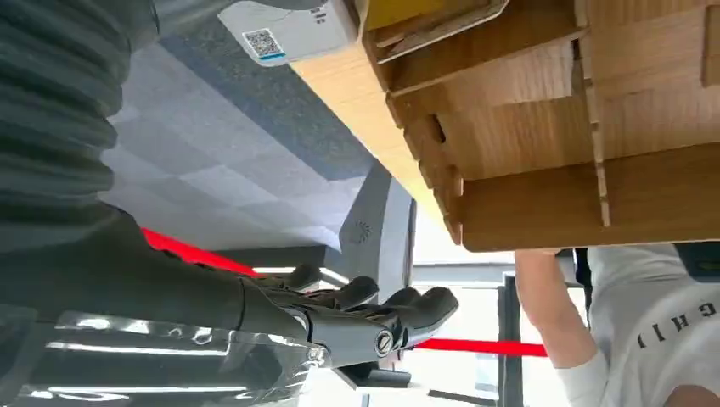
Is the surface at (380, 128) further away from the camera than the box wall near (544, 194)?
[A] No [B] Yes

[B]

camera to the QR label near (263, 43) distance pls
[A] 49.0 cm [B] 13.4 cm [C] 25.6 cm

[C]

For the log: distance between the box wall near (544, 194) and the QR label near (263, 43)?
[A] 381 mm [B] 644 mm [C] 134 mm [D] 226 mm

[D]

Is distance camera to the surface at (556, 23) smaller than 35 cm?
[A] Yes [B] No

[A]

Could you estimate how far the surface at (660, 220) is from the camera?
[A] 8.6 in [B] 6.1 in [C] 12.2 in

[A]

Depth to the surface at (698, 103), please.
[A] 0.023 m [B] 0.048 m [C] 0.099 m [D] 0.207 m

[D]

